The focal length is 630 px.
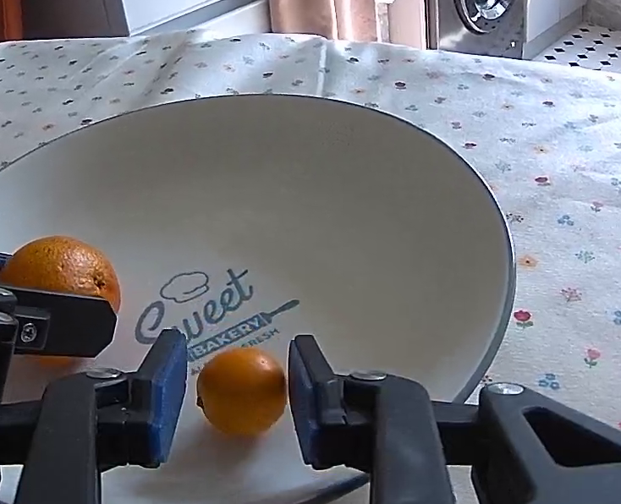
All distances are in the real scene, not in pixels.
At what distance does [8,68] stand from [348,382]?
0.469 m

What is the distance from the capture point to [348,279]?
0.224 meters

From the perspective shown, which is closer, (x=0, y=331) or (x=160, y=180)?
(x=0, y=331)

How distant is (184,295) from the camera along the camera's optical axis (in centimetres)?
22.6

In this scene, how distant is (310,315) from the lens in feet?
0.702

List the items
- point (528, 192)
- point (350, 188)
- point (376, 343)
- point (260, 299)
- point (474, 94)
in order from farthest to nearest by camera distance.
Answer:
point (474, 94)
point (528, 192)
point (350, 188)
point (260, 299)
point (376, 343)

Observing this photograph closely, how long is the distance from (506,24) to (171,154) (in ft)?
5.988

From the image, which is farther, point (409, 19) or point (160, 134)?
point (409, 19)

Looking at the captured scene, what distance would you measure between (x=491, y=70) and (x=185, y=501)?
0.325 metres

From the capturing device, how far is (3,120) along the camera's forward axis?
0.377 metres

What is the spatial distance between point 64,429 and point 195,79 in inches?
12.50

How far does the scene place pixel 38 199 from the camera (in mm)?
247

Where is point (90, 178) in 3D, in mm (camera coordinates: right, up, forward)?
(-94, 31, 259)

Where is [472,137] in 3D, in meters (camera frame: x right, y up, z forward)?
(0.083, 0.056, 0.309)

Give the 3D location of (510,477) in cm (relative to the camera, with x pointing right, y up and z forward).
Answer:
(2.6, -2.8, 7.3)

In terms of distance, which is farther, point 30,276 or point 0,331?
point 30,276

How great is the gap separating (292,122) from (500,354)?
0.131 metres

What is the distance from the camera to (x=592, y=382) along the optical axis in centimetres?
18.7

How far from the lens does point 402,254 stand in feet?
0.720

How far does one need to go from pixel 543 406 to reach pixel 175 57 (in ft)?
1.306

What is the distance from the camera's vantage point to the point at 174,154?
10.56 inches

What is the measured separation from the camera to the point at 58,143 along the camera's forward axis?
0.846ft

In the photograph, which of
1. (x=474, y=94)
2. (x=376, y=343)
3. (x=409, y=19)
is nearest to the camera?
(x=376, y=343)
